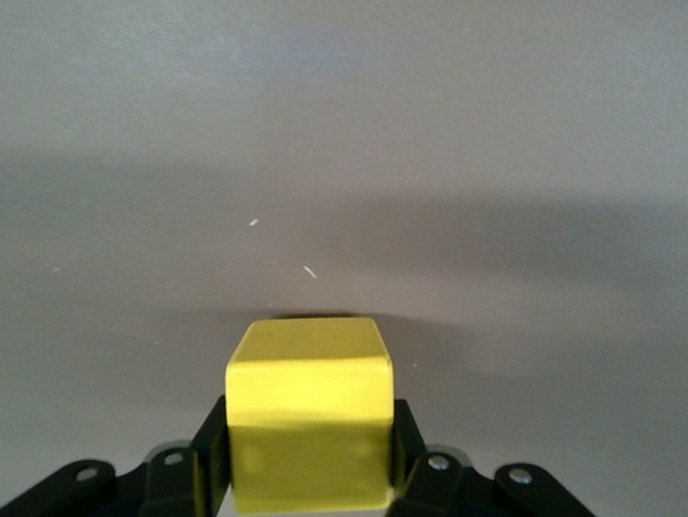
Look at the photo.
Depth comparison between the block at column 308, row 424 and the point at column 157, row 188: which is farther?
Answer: point at column 157, row 188
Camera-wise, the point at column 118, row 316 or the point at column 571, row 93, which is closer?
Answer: point at column 571, row 93
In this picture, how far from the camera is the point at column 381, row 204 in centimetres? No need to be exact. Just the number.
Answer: 17
